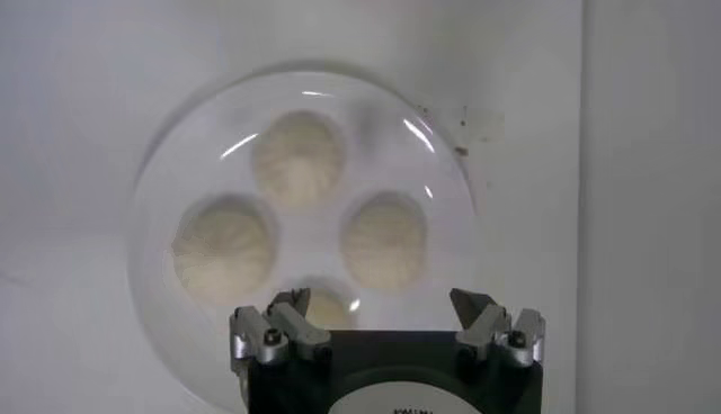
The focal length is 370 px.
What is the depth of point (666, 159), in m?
0.348
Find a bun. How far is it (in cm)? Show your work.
Position in the image: (299, 155)
Edges: (264, 192), (331, 126)
Size in pixels = √((331 − 264)² + (192 − 126)²) = 94 px
Real size ≈ 8.9 cm
Distance from the camera = focal length × real size ÷ size in pixels = 370 × 8.9 ÷ 94 = 35.0 cm
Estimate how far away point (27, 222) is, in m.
0.305
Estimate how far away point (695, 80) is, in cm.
33.0
